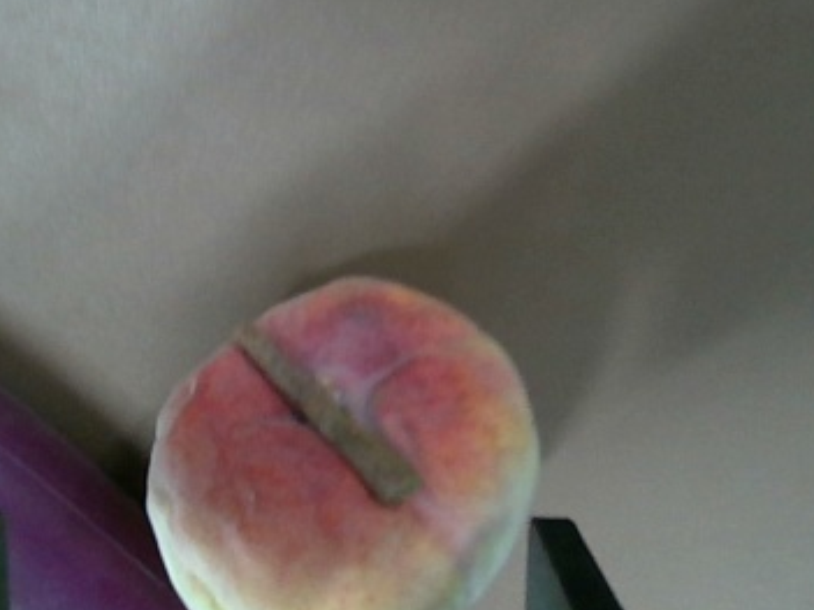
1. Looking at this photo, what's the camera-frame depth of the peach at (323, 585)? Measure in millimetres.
143 millimetres
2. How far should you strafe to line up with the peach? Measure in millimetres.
right: 9 millimetres
